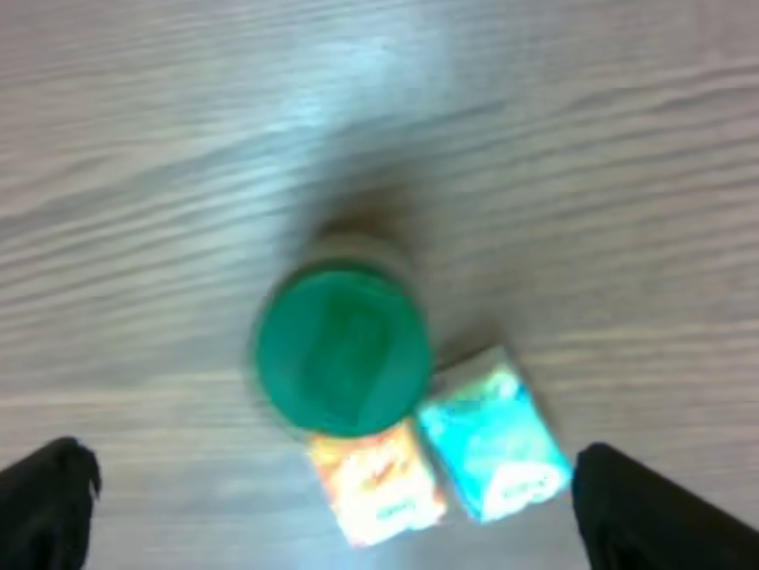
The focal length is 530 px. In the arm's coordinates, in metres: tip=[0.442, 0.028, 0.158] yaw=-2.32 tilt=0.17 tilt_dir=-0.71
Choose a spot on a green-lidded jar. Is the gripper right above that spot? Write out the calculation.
Green-lidded jar: pixel (341, 357)
Going straight down, the gripper lands at: (348, 312)
Error right in the picture ≈ -0.003 m
Error up in the picture ≈ -0.016 m
Picture right, in the arm's axes = (cos(yaw), sin(yaw)) = (cos(-2.32), sin(-2.32)) = (-0.681, -0.732)
Picture up, in the arm's axes = (-sin(yaw), cos(yaw)) = (0.732, -0.681)
Move = error right × picture right + error up × picture up = -0.003 × (-0.681, -0.732) + (-0.016) × (0.732, -0.681) = (-0.010, 0.013) m
New position = tip + move = (0.442, 0.028) + (-0.010, 0.013) = (0.432, 0.041) m
Distance to move = √((-0.010)² + 0.013²) = 0.016 m
Lined up (within 0.02 m)? 0.016 < 0.02, so yes
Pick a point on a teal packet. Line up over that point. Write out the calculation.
Teal packet: pixel (482, 424)
Going straight down, the gripper lands at: (348, 312)
Error right in the picture ≈ 0.063 m
Error up in the picture ≈ -0.072 m
Picture right, in the arm's axes = (cos(yaw), sin(yaw)) = (cos(-2.32), sin(-2.32)) = (-0.681, -0.732)
Picture up, in the arm's axes = (-sin(yaw), cos(yaw)) = (0.732, -0.681)
Move = error right × picture right + error up × picture up = 0.063 × (-0.681, -0.732) + (-0.072) × (0.732, -0.681) = (-0.096, 0.003) m
New position = tip + move = (0.442, 0.028) + (-0.096, 0.003) = (0.346, 0.031) m
Distance to move = √((-0.096)² + 0.003²) = 0.096 m
Lined up before moving (within 0.02 m)? 0.096 ≥ 0.02, so no
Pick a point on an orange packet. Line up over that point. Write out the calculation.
Orange packet: pixel (373, 469)
Going straight down, the gripper lands at: (348, 312)
Error right in the picture ≈ 0.012 m
Error up in the picture ≈ -0.098 m
Picture right, in the arm's axes = (cos(yaw), sin(yaw)) = (cos(-2.32), sin(-2.32)) = (-0.681, -0.732)
Picture up, in the arm's axes = (-sin(yaw), cos(yaw)) = (0.732, -0.681)
Move = error right × picture right + error up × picture up = 0.012 × (-0.681, -0.732) + (-0.098) × (0.732, -0.681) = (-0.080, 0.058) m
New position = tip + move = (0.442, 0.028) + (-0.080, 0.058) = (0.362, 0.086) m
Distance to move = √((-0.080)² + 0.058²) = 0.099 m
Lined up before moving (within 0.02 m)? 0.099 ≥ 0.02, so no
